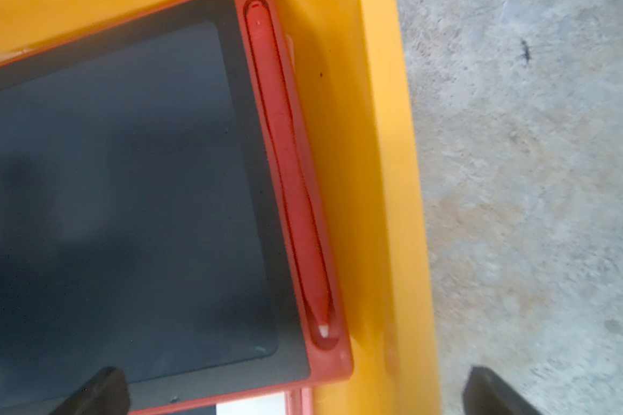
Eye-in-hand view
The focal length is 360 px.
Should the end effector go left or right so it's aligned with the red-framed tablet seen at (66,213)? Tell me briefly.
Going by the photo, left.
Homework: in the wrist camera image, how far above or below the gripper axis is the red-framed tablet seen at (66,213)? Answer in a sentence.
I'd say 2 cm up.
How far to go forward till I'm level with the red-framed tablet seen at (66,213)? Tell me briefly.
Approx. 4 cm.
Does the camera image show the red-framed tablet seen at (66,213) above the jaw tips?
Yes.
